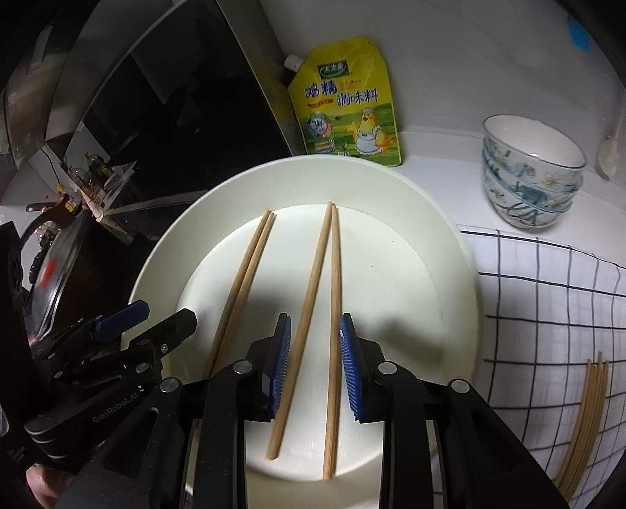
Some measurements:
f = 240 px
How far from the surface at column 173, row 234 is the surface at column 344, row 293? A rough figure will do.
In the real scene, the surface at column 344, row 293 and the surface at column 173, row 234 are separated by 19 cm, point to point.
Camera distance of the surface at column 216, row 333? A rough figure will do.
The surface at column 216, row 333 appears at a camera distance of 21 cm.
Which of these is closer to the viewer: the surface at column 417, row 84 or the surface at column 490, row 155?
Of the surface at column 417, row 84 and the surface at column 490, row 155, the lower depth value goes to the surface at column 490, row 155.
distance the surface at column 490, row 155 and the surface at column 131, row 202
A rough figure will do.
A string stretched from the surface at column 490, row 155 to the surface at column 131, row 202 would measure 81 cm.
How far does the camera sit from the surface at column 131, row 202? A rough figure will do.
The surface at column 131, row 202 sits 54 cm from the camera.
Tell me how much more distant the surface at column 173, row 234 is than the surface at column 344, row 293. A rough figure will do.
The depth of the surface at column 173, row 234 minus the depth of the surface at column 344, row 293 comes out to 3 cm.
